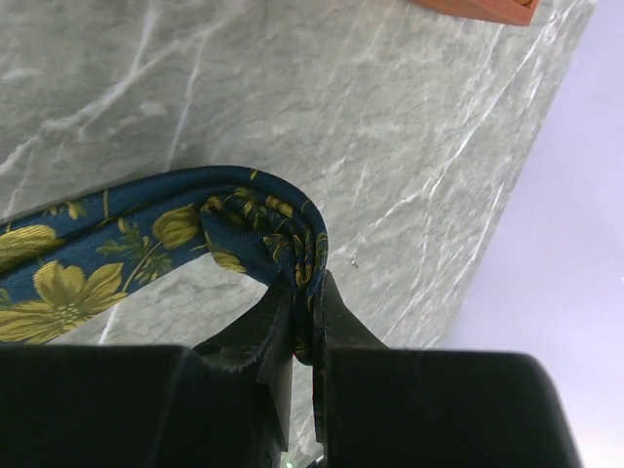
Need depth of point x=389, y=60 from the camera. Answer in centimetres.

20.5

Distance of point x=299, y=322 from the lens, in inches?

4.2

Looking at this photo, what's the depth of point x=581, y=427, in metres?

0.462

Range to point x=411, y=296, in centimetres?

38.6

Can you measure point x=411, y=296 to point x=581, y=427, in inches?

11.6

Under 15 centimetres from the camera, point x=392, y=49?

nope

